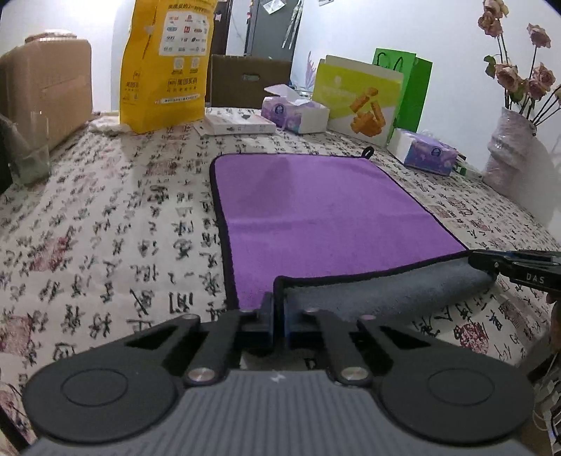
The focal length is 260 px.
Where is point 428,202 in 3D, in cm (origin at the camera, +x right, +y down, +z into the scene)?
(24.1, -5.2, 37.3)

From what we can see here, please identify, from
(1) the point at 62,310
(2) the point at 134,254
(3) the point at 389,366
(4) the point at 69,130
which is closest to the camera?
(3) the point at 389,366

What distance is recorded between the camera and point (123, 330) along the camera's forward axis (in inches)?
5.62

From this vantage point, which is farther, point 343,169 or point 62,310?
point 343,169

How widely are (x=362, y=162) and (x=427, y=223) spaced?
0.588 feet

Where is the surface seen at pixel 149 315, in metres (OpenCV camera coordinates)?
(-0.089, 0.055, 0.157)

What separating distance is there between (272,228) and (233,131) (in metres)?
0.31

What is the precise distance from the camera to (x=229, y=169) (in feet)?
1.10

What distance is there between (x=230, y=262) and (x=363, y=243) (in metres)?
0.13

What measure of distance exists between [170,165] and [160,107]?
0.652ft

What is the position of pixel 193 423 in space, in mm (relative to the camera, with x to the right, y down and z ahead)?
(-17, 38, 40)

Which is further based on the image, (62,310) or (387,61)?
(387,61)

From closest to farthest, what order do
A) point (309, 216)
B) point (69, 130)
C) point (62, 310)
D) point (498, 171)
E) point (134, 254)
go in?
point (62, 310) → point (134, 254) → point (309, 216) → point (69, 130) → point (498, 171)

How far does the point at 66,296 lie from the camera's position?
0.488 feet

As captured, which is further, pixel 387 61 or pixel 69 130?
pixel 387 61

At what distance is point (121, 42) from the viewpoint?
6.192 ft

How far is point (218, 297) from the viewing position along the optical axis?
182mm

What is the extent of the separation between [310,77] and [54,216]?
2481 mm

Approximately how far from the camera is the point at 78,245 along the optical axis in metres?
0.19

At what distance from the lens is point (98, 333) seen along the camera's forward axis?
13.6cm

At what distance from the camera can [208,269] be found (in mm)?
201

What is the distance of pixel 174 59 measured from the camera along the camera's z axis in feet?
1.25

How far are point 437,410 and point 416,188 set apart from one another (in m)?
0.44
